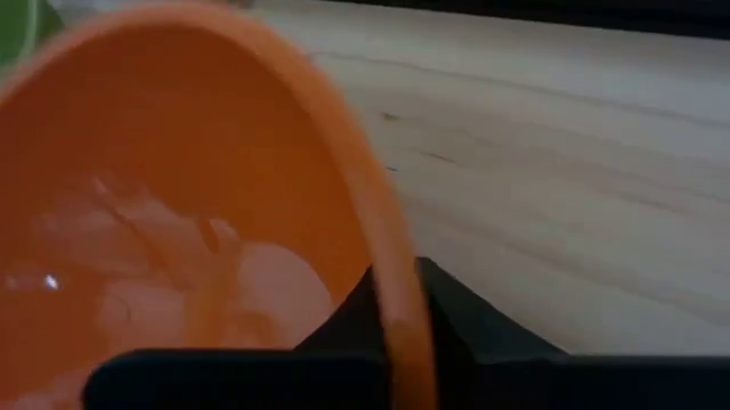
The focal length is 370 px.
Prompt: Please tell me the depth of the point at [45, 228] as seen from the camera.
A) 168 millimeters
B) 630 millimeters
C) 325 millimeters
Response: A) 168 millimeters

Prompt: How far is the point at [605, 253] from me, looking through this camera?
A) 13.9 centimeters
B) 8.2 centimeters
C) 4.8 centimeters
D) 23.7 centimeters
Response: A) 13.9 centimeters

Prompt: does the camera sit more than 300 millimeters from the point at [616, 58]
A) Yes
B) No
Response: B) No

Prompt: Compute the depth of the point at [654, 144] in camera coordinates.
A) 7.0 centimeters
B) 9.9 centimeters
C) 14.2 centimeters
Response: C) 14.2 centimeters

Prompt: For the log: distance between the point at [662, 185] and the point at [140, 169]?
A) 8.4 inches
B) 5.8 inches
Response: A) 8.4 inches

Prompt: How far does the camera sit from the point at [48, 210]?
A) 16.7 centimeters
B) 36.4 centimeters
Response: A) 16.7 centimeters

